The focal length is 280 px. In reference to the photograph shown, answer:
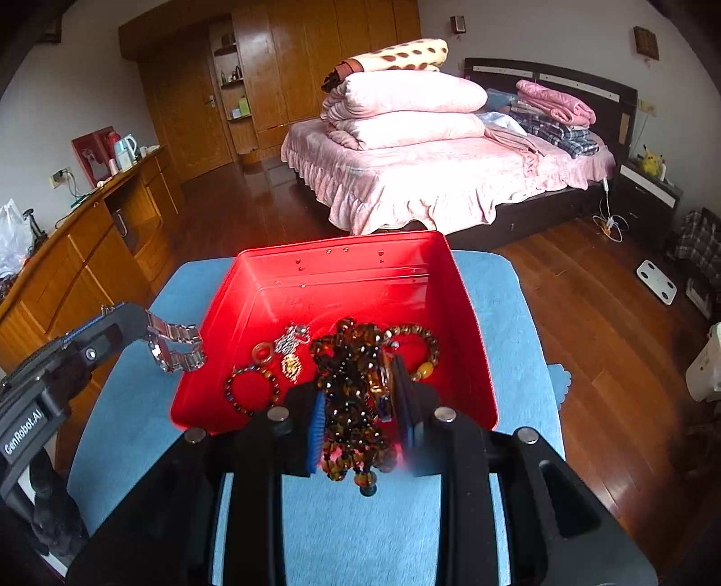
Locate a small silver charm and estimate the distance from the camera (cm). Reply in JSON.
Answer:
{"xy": [291, 341], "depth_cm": 28.9}

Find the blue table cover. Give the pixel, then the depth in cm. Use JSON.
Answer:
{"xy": [135, 406], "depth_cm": 24.5}

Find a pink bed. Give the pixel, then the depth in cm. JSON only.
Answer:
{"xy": [428, 180], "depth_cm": 83.6}

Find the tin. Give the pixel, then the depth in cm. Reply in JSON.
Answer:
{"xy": [343, 271], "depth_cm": 34.6}

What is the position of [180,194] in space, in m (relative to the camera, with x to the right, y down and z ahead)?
(-1.651, -0.924, 2.014)

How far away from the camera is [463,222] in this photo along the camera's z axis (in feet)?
3.044

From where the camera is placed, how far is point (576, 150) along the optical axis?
3.232 feet

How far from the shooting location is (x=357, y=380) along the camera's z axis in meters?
0.097

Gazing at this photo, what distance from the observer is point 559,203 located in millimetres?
1141

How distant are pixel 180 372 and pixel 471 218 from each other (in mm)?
980

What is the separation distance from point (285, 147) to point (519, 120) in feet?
5.878

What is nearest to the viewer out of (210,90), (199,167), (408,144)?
(408,144)

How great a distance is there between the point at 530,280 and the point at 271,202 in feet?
5.972

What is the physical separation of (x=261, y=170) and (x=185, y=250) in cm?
158.6

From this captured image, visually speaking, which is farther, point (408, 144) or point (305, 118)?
point (305, 118)

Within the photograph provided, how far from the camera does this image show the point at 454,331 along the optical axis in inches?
10.22

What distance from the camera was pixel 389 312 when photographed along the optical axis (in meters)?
0.313

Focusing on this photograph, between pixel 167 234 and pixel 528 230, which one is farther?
pixel 167 234

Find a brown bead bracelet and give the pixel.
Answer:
[424,347]

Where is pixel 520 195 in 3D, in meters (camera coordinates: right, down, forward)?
(0.688, -0.435, 1.003)

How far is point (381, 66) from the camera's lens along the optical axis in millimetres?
763

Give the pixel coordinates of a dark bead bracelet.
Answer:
(250, 390)

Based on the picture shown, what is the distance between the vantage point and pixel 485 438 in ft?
0.226
